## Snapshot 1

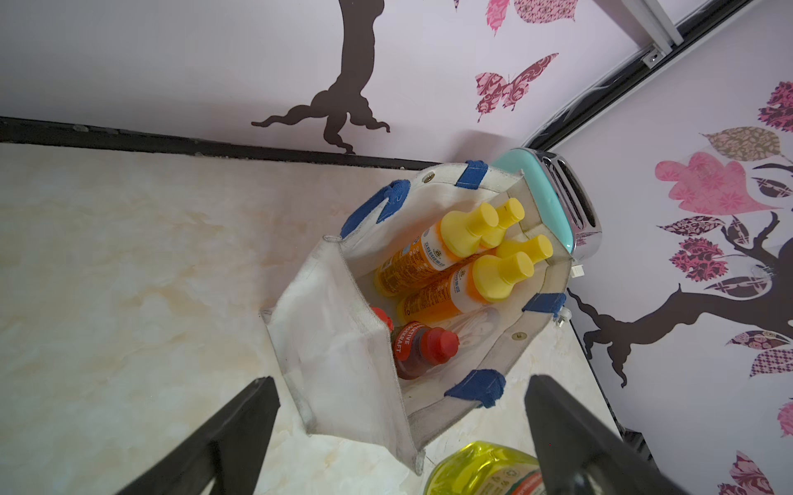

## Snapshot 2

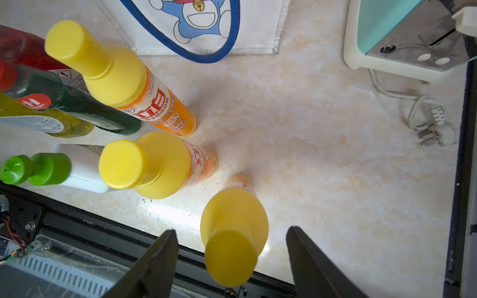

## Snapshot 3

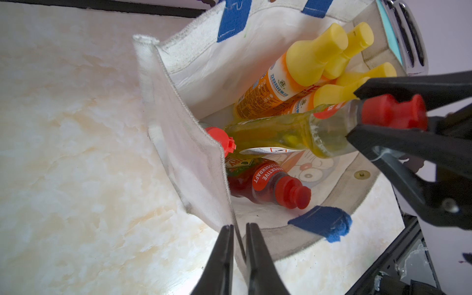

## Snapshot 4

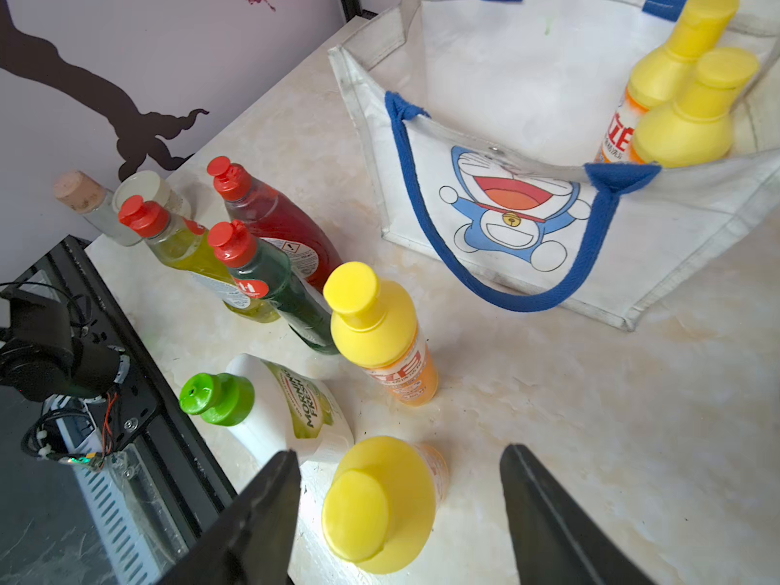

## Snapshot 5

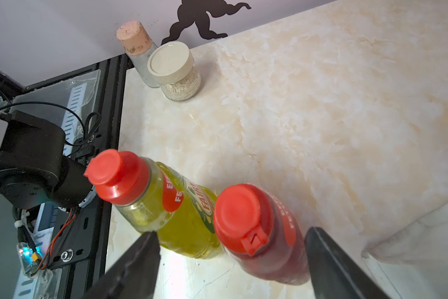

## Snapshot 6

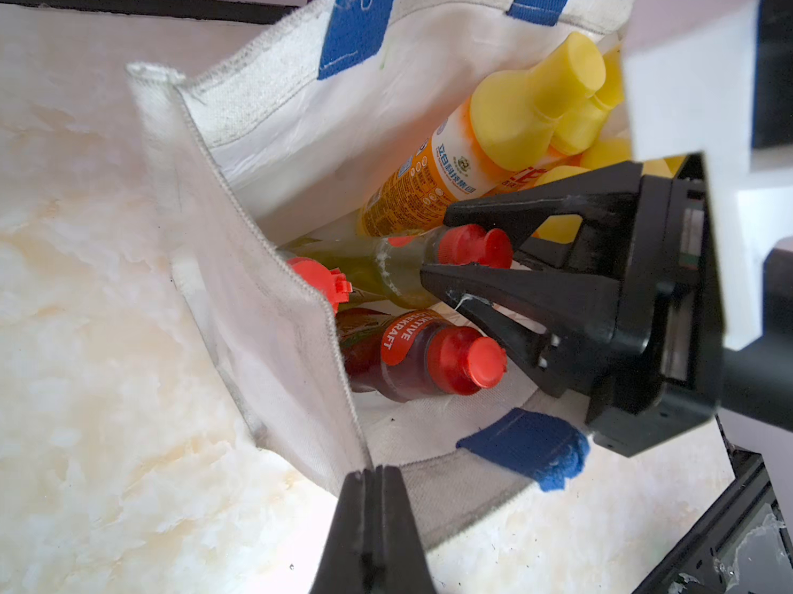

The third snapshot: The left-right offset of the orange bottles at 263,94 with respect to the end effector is 1.7 inches right.
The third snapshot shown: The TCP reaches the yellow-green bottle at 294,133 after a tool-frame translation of 2.0 inches right, 1.1 inches up and 2.8 inches forward.
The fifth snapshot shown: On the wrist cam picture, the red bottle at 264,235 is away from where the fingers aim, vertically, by 0.3 inches up.
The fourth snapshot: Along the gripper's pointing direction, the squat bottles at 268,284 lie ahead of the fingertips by 7.2 inches.
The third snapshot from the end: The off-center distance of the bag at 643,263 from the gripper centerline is 8.3 inches right.
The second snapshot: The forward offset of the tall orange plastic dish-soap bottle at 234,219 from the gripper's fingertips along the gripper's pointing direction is 0.5 inches.
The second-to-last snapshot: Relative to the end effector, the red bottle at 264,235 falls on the right.
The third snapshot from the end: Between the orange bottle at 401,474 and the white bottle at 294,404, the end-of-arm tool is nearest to the orange bottle.
